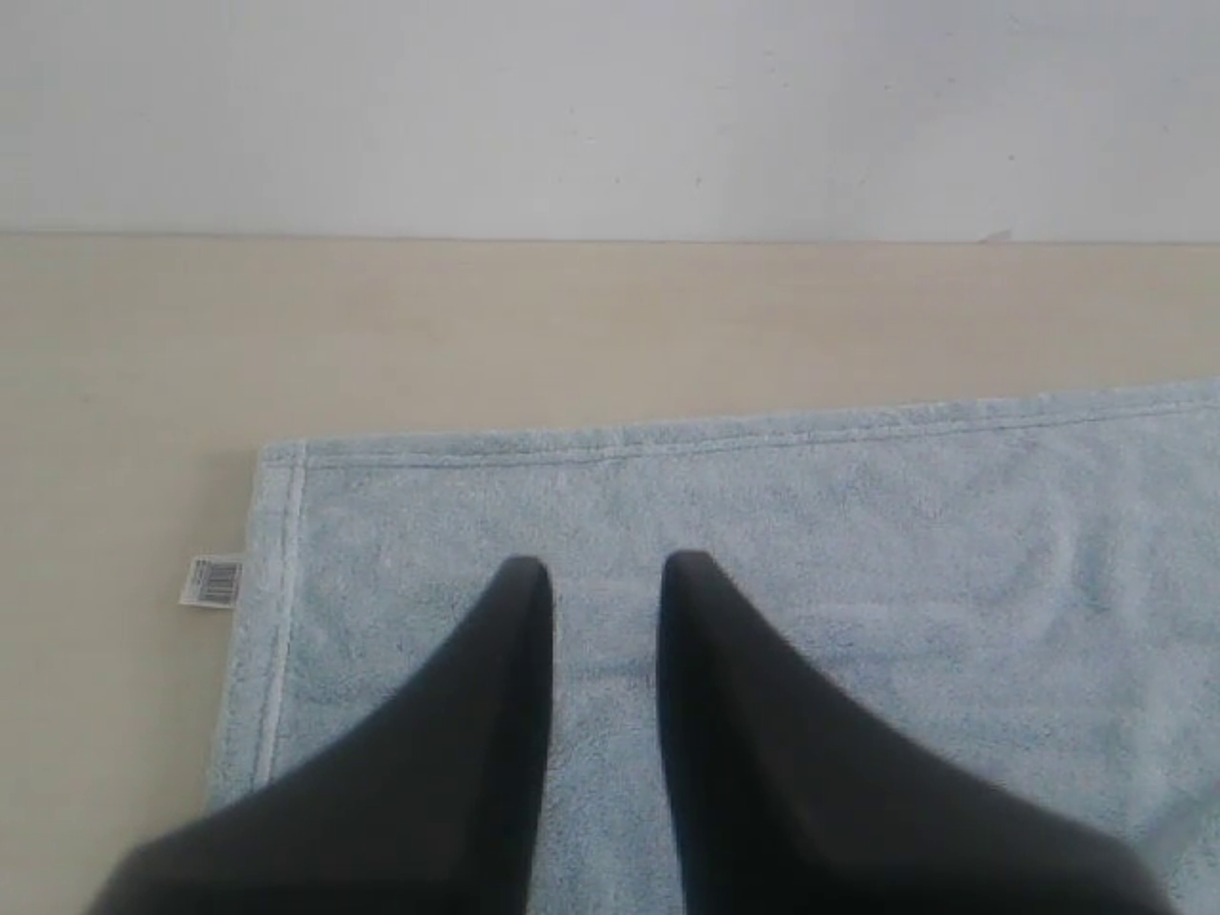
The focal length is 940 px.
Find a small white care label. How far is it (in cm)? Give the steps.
Pixel: (212, 578)
Edge pixels: (187, 578), (239, 583)
Size in pixels = √((239 − 187)² + (583 − 578)²) = 52 px
Physical size ≈ 2.2 cm
Depth = focal length × physical size / size in pixels = 940 × 2.2 / 52 = 39.8 cm
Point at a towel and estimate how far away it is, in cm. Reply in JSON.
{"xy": [858, 517], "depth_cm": 44.5}
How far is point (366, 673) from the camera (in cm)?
37.1
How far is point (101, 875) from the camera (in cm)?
31.5
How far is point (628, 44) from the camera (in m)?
0.518
